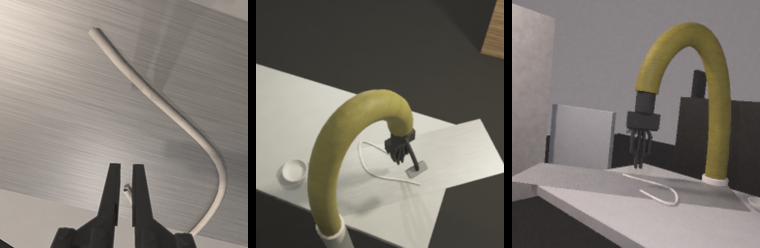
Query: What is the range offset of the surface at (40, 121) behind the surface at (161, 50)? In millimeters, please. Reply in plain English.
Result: Approximately 31 mm.
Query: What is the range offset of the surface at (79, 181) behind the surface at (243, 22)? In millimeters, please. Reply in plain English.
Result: Approximately 73 mm.
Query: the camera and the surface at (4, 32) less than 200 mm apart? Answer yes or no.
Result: Yes
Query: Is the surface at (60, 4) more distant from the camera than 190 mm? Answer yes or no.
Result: No
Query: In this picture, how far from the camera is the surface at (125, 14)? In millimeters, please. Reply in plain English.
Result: I'd estimate 127 mm.
